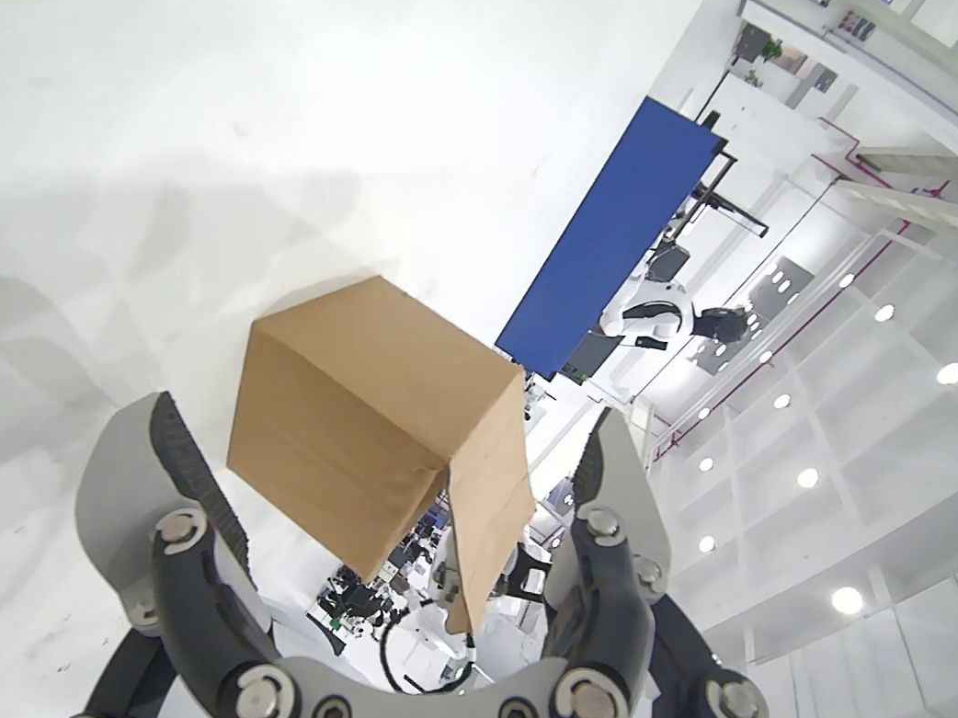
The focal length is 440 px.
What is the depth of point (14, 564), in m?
0.116
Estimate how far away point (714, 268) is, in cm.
630.7
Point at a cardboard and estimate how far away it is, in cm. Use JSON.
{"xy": [368, 405], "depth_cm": 13.6}
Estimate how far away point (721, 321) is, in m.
2.210
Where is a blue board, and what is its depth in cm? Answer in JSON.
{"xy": [662, 153], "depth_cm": 82.2}
